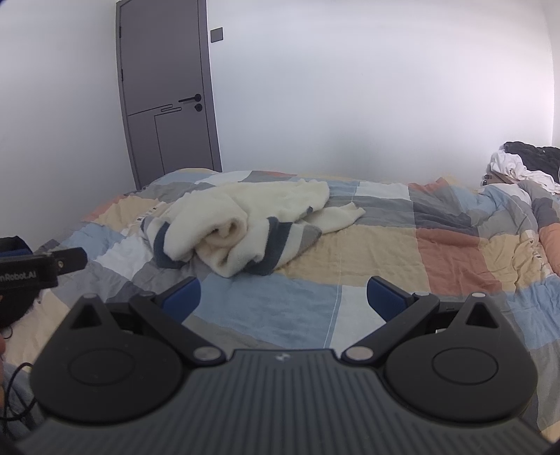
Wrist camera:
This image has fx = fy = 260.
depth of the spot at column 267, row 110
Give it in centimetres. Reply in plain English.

Roughly 141 cm from the viewpoint.

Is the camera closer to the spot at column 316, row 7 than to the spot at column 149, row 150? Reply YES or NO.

YES

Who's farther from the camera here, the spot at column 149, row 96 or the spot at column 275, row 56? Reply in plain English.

The spot at column 149, row 96 sits farther back.

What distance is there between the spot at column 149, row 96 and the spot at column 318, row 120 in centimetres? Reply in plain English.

It's about 129 cm.

